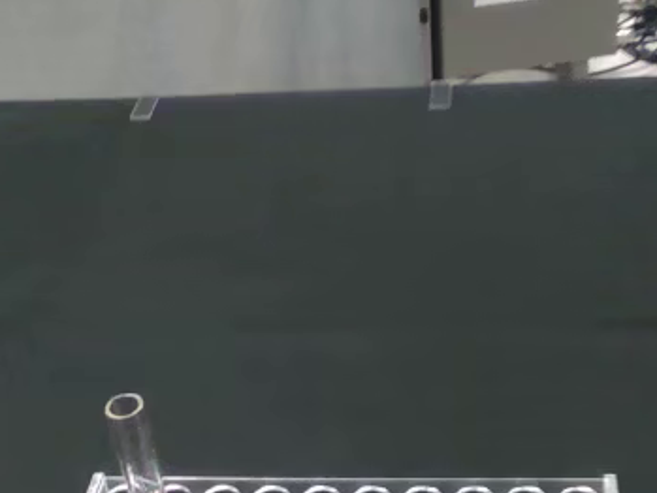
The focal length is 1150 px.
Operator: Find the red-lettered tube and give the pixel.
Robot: This image doesn't seem to have a red-lettered tube in it.
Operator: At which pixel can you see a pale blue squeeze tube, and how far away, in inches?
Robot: I can't see the pale blue squeeze tube here.
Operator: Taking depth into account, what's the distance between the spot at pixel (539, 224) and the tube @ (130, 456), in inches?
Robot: Around 16.4 inches, point to point.
